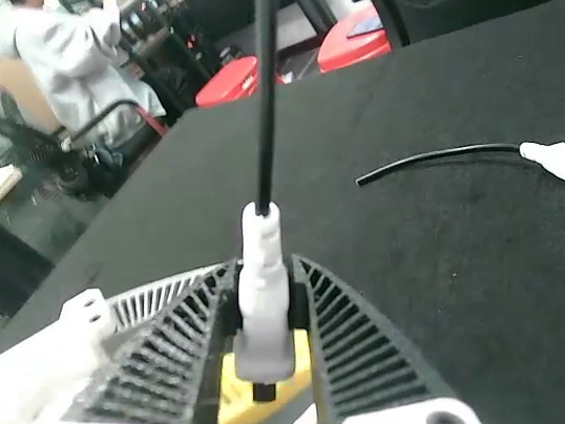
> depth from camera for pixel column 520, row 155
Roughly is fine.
11 inches
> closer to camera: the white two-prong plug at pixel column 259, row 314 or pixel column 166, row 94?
the white two-prong plug at pixel column 259, row 314
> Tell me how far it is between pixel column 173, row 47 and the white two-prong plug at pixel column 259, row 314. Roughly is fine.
83 inches
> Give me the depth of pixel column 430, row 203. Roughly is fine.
12 inches
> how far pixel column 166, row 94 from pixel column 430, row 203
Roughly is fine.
74 inches
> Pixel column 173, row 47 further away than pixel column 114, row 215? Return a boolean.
true
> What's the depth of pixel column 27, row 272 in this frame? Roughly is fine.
66 inches
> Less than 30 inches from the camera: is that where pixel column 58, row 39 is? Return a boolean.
false
